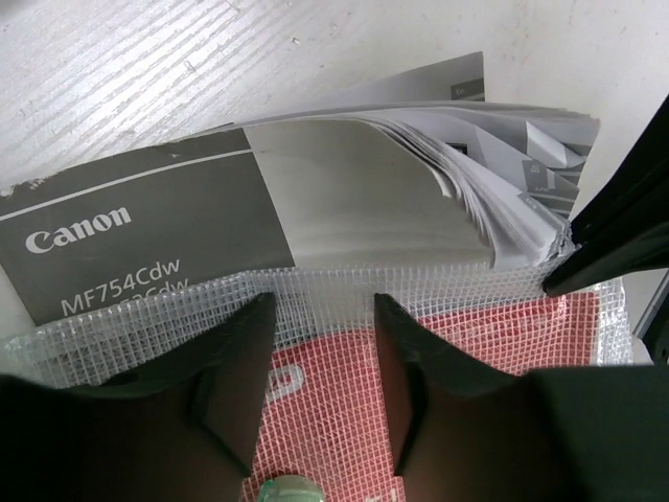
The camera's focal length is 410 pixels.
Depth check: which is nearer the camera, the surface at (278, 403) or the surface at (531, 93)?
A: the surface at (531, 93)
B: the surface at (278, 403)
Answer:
B: the surface at (278, 403)
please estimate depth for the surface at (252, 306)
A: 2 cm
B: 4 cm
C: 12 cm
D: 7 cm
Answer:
C: 12 cm
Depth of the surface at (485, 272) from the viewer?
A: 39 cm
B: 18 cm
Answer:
B: 18 cm
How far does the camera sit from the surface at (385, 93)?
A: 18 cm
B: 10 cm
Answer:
A: 18 cm
